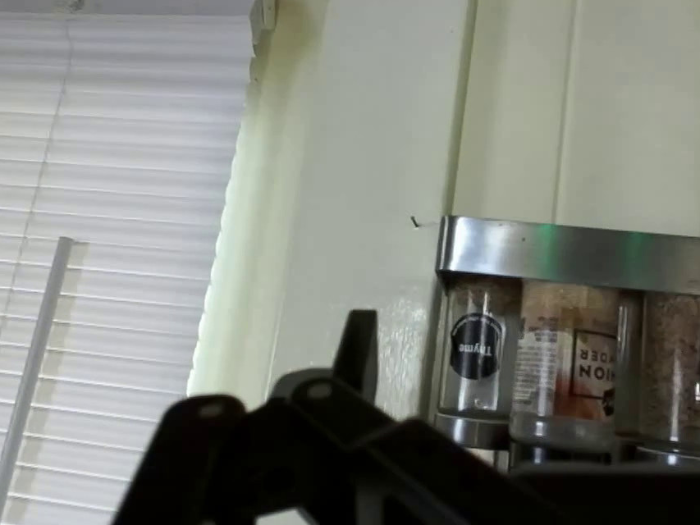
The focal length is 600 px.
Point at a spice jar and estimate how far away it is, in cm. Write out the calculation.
Pixel: (683, 421)
Opposite edges: (684, 447), (694, 296)
Size in the image = sqrt((694 - 684)^2 + (447 - 296)^2) = 151 px
Real size ≈ 6.2 cm
Depth = focal length * real size / size in the image = 600 * 6.2 / 151 = 24.6 cm
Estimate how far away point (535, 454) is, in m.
0.253
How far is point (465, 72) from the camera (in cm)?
36.6
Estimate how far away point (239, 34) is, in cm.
49.0
